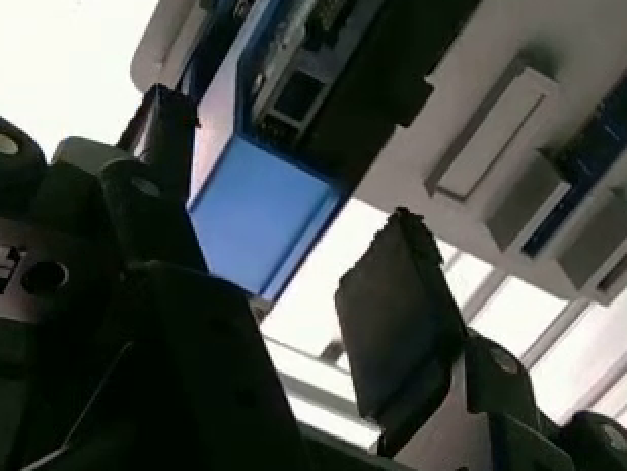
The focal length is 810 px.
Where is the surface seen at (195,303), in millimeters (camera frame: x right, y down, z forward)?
(-13, 7, 88)

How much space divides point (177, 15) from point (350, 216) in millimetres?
104

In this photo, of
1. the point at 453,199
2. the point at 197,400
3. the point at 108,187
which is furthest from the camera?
the point at 453,199

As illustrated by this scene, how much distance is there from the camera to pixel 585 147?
0.300 metres

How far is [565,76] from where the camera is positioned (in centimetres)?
29.5

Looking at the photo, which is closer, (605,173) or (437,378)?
(437,378)

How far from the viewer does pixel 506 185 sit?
0.314 m

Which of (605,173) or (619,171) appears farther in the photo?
(619,171)

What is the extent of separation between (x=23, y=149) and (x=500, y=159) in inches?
8.89

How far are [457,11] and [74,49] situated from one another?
7.47 inches

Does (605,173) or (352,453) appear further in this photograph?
(605,173)

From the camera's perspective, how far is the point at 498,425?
0.102 metres

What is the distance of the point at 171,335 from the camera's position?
0.081 m

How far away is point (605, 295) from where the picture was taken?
318 millimetres

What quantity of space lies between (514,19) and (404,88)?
16.4 centimetres

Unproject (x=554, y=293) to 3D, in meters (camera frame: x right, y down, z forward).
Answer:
(0.099, 0.024, 0.344)

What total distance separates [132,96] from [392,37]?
0.181 metres

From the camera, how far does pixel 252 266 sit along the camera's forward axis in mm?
146

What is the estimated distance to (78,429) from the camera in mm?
92

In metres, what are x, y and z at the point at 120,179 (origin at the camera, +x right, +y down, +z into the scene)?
(-0.027, -0.008, 0.111)

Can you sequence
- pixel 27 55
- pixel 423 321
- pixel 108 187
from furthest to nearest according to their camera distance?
pixel 27 55 → pixel 423 321 → pixel 108 187

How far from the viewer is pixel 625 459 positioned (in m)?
0.115

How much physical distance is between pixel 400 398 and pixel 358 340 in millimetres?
19
